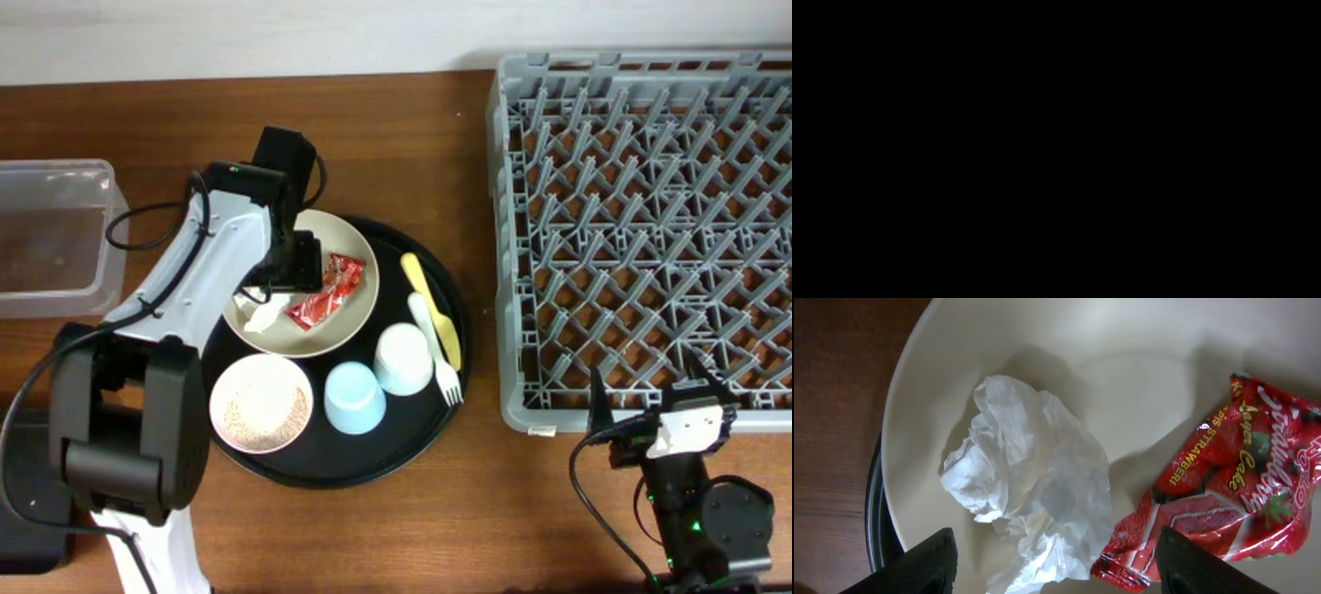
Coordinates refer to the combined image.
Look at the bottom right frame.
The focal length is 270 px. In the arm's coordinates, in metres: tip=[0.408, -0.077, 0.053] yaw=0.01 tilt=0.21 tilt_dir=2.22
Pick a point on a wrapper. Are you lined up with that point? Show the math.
Wrapper: at (1231, 487)
Where the gripper would land: (1055, 541)
Offset right in the picture ≈ 0.071 m
Offset up in the picture ≈ 0.011 m
Picture right, in the arm's axes = (cos(yaw), sin(yaw)) = (cos(0.01), sin(0.01)) = (1.000, 0.010)
Picture up, in the arm's axes = (-sin(yaw), cos(yaw)) = (-0.010, 1.000)
Move = offset right × picture right + offset up × picture up = 0.071 × (1.000, 0.010) + 0.011 × (-0.010, 1.000) = (0.071, 0.012) m
Target = tip + move = (0.408, -0.077) + (0.071, 0.012) = (0.479, -0.065) m
Distance to move = √(0.071² + 0.012²) = 0.072 m
Lined up (within 0.02 m)? 0.072 ≥ 0.02, so no
